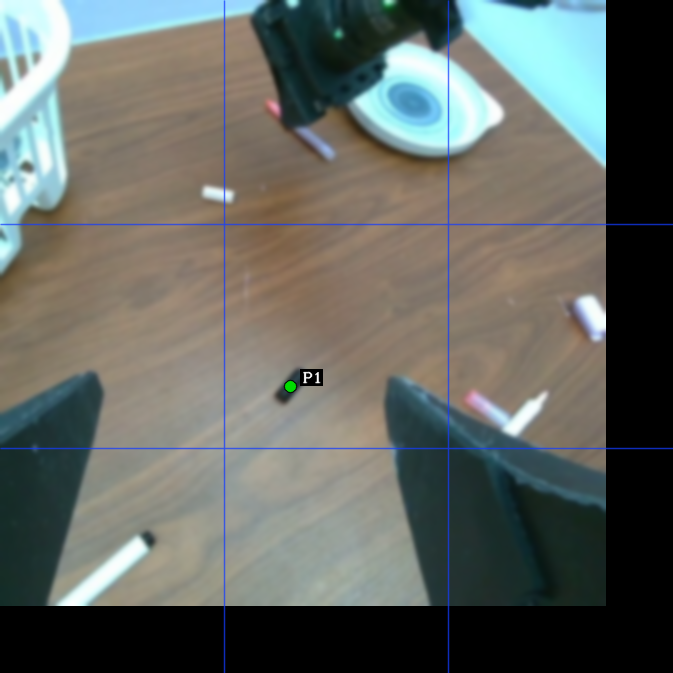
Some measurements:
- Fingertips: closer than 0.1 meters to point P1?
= no
